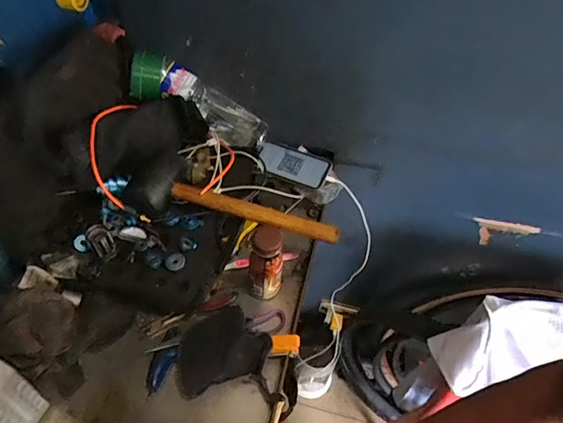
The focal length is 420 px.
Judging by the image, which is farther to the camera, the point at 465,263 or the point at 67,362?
the point at 465,263

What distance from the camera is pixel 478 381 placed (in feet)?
2.520

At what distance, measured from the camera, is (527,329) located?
732 mm

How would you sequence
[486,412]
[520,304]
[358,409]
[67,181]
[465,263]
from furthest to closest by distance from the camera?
[358,409], [465,263], [520,304], [67,181], [486,412]

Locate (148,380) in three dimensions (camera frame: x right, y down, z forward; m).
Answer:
(-0.181, 0.229, 0.566)

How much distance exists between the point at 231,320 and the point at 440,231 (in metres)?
0.595

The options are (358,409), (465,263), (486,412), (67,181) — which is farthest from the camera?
(358,409)

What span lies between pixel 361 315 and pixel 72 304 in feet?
2.783

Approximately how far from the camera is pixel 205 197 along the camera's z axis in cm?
64.8

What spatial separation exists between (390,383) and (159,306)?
90.5 cm

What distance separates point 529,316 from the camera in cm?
72.7

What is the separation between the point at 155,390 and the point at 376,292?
29.67 inches

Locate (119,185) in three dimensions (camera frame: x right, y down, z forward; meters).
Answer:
(-0.267, -0.043, 0.687)

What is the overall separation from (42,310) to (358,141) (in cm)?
60.2

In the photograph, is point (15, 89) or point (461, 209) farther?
point (461, 209)

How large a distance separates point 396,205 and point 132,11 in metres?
0.651

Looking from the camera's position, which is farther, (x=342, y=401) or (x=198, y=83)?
(x=342, y=401)

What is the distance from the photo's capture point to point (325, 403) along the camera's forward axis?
1365 mm

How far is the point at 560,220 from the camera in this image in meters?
0.846

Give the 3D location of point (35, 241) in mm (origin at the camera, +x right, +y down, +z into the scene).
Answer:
(-360, 44, 608)

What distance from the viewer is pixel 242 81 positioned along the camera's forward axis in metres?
0.784

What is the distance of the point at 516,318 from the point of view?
726 millimetres

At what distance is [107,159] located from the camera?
68.8 centimetres
